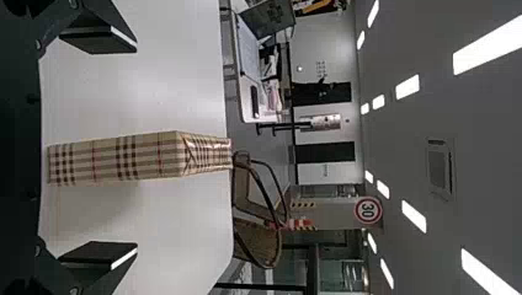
**Would turning the camera left swing it away from or toward the round red-rimmed sign?**
away from

**For a close-range photo scan at the same distance, which of the plaid box at 175,154 or the round red-rimmed sign would take fewer shots to cover completely?**
the plaid box

**Which half of the photo should I crop off to remove the round red-rimmed sign, left or right?**
right

